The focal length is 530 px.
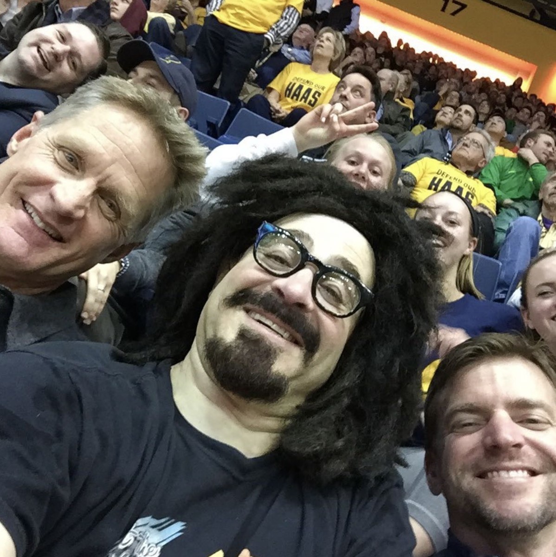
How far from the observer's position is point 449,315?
205 cm

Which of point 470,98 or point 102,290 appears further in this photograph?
point 470,98

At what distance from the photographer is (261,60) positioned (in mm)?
4250

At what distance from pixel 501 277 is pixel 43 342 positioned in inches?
96.8

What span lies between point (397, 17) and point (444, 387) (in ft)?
36.6

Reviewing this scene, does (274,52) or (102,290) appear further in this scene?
(274,52)

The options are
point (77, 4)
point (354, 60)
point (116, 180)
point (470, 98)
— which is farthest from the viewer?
point (470, 98)

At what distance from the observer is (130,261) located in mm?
1302

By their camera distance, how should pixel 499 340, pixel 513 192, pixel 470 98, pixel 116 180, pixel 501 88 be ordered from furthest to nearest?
pixel 501 88 → pixel 470 98 → pixel 513 192 → pixel 499 340 → pixel 116 180

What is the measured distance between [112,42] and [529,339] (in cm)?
278

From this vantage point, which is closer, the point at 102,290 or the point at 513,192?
the point at 102,290

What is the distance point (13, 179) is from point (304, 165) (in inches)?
24.9

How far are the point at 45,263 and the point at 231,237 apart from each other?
0.38 metres

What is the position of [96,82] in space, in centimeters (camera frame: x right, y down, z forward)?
(-40, -44, 118)

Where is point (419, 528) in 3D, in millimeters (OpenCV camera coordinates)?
(316, 560, 1188)

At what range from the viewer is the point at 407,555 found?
864 millimetres

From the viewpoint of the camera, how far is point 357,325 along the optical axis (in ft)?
3.68

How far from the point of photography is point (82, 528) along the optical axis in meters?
0.76

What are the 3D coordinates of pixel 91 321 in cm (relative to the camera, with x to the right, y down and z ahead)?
(-40, 9, 114)

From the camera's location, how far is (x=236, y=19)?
135 inches

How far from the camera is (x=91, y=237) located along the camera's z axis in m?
1.06

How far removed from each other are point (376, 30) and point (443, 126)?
7116 mm

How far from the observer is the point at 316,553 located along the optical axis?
0.82m
